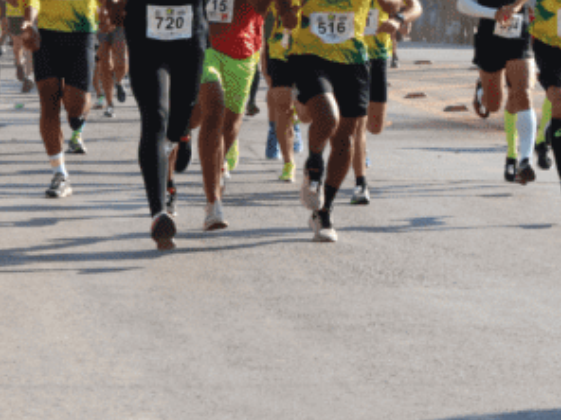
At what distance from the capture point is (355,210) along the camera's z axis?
430 inches

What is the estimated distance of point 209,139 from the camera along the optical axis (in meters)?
9.88

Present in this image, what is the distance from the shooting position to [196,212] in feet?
35.3

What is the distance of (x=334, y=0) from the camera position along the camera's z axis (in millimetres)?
9423

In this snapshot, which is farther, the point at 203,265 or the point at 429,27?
the point at 429,27

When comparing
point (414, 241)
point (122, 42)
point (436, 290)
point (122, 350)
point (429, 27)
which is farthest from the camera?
point (429, 27)

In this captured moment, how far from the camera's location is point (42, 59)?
11178mm

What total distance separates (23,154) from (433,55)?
19.4 meters

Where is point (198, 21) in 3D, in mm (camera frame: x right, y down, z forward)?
(-424, -974, 9176)

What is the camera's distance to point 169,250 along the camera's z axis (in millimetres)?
9187

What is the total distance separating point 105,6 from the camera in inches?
360

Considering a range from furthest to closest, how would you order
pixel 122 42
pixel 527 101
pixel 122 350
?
pixel 122 42, pixel 527 101, pixel 122 350

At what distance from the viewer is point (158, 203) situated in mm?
9154

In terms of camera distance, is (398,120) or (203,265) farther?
(398,120)

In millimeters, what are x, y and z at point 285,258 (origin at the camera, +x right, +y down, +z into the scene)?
(22, 242, 8985)

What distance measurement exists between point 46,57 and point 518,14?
3.10 metres

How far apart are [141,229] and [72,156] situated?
4095 millimetres

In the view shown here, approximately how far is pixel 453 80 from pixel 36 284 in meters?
17.5

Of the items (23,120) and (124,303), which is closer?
(124,303)

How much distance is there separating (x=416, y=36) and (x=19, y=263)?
35.8m

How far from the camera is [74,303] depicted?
7.64m

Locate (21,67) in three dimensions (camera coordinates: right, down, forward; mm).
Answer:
(-3160, -1746, 21598)

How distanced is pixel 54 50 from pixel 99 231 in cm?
178
